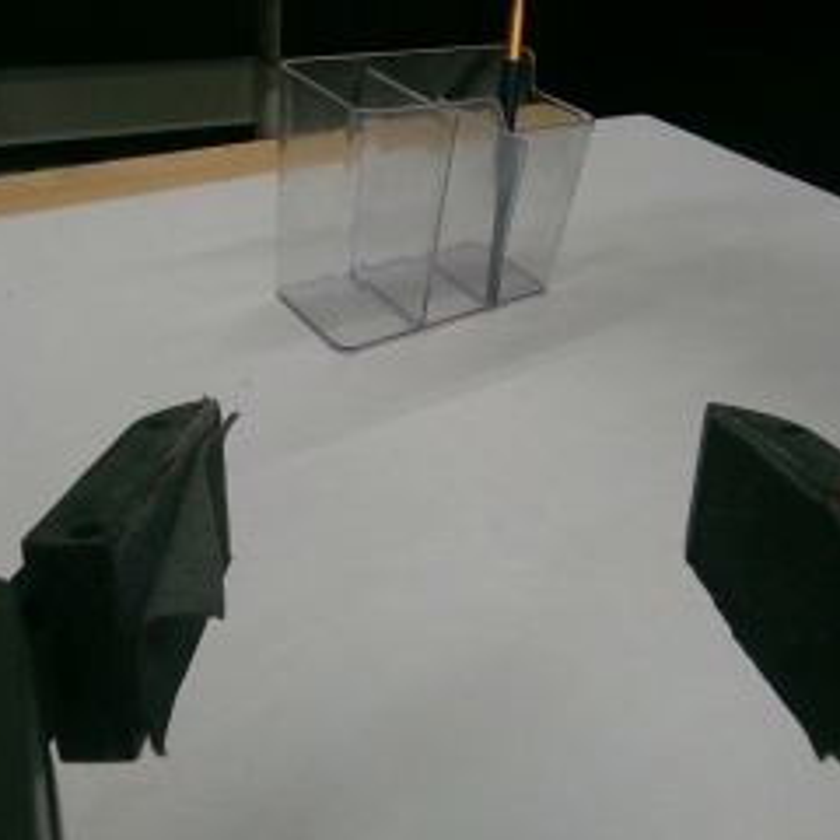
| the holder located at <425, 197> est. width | 13.2 cm |
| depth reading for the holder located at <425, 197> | 29.6 cm |
